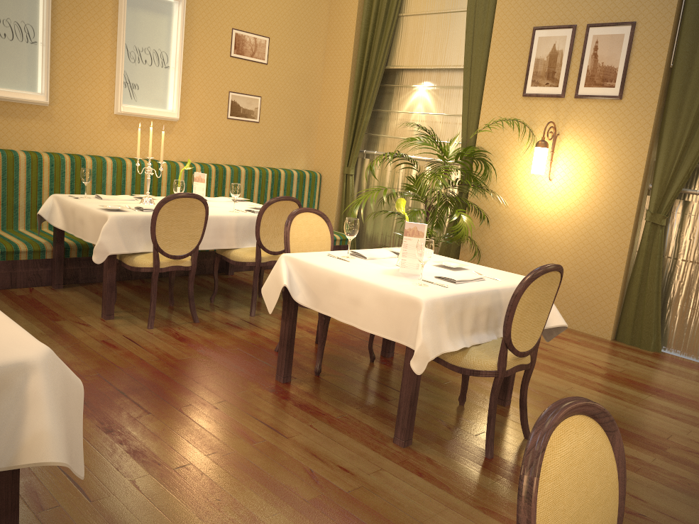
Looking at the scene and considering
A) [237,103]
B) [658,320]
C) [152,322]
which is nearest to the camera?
[152,322]

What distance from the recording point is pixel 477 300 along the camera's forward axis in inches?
124

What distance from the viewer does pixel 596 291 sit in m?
5.47

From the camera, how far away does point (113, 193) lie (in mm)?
5969

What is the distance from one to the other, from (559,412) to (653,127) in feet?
15.2

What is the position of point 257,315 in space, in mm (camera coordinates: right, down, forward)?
(-723, 423, 4929)

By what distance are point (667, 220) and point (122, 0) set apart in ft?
17.0

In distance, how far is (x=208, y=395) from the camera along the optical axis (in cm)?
336

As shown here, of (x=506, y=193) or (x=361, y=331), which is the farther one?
(x=506, y=193)

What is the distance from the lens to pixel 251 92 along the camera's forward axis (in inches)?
277

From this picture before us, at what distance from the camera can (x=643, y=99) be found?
5.12 m

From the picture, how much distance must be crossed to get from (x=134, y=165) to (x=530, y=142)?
148 inches

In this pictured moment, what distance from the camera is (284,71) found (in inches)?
287

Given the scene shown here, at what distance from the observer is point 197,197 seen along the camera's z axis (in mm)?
4307

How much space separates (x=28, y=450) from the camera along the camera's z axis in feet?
5.03

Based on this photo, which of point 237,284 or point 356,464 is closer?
point 356,464

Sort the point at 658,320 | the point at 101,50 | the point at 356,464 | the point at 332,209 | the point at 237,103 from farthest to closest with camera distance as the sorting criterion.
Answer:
the point at 332,209 > the point at 237,103 > the point at 101,50 > the point at 658,320 > the point at 356,464

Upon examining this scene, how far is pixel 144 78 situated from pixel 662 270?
5093mm

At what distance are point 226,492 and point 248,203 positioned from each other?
144 inches

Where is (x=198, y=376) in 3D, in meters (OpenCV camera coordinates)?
(-0.86, 0.66, 3.59)

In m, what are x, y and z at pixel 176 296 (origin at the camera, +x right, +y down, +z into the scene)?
(-1.44, 0.28, 5.24)

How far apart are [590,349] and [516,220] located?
147cm

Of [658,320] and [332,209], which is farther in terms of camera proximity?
[332,209]
